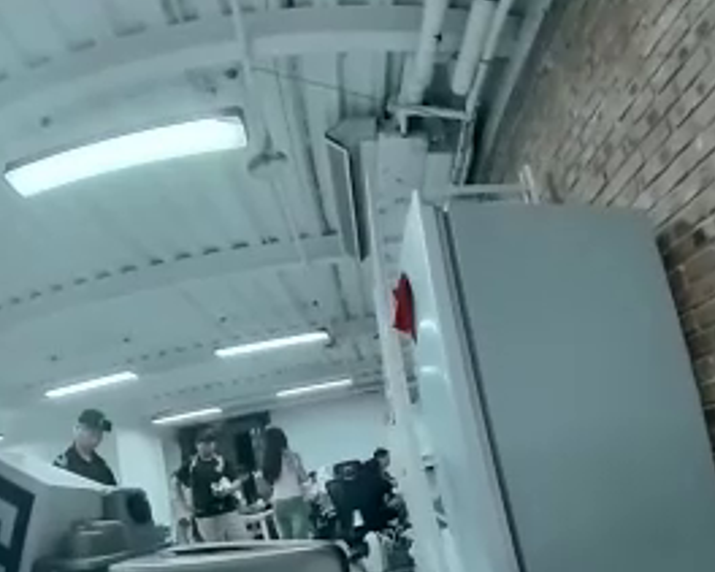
Q1. I want to know how far the point at x=526, y=529 is from the camera. A rough figure will do. Tell me briefly.
A1. About 2 ft from the camera.

Q2. Could you figure out which of the point at x=431, y=177 and the point at x=180, y=283 is farther away? Tell me briefly.
A2. Farther: the point at x=180, y=283

Q3. the point at x=532, y=126 vs the point at x=705, y=248, which is further away
Answer in a sentence.
A3. The point at x=532, y=126 is deeper.

Q4. Depth estimate for the point at x=320, y=248, please. A rough figure will do. Tell me briefly.
A4. Somewhere near 11 ft.

Q5. What's the 3D distance the point at x=431, y=177 to the point at x=320, y=248? A rough figure will do. Tell me briefly.
A5. 4 ft or so.

Q6. What's the distance to the point at x=518, y=153 from the camera position? A rough figure will do. Tell me briefly.
A6. Depth: 6 ft.

